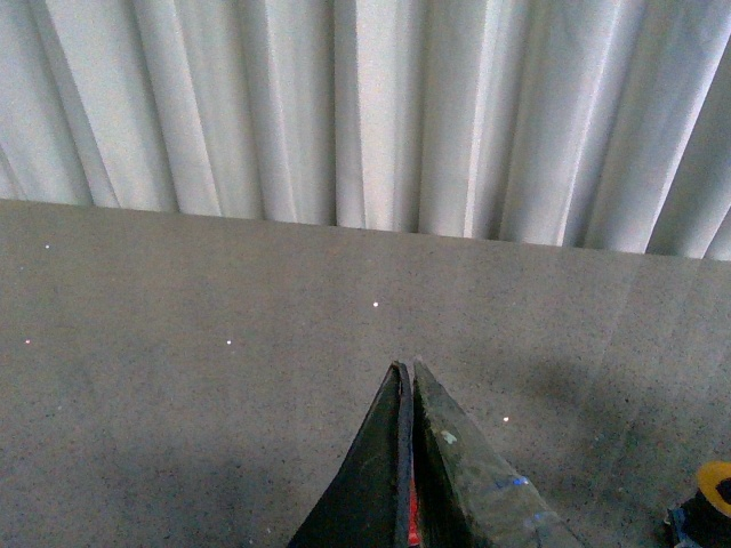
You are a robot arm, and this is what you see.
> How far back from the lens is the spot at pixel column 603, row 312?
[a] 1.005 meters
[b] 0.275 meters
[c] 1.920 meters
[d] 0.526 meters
d
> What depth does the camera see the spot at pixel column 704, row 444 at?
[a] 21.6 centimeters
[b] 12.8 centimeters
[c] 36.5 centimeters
c
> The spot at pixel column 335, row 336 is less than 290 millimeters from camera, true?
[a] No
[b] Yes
a
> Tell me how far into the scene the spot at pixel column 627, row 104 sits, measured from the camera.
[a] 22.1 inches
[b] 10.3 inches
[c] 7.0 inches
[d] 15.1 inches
a
